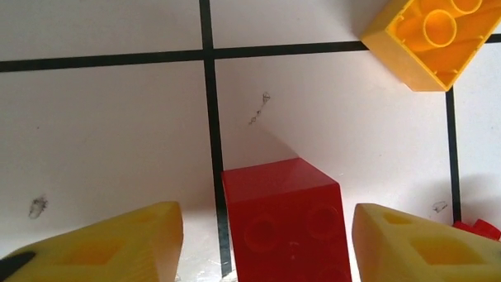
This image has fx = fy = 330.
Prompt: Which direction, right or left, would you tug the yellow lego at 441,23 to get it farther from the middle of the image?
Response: Right

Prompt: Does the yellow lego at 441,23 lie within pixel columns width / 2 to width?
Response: Yes

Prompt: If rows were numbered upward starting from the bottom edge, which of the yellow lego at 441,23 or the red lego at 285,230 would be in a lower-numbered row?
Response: The red lego

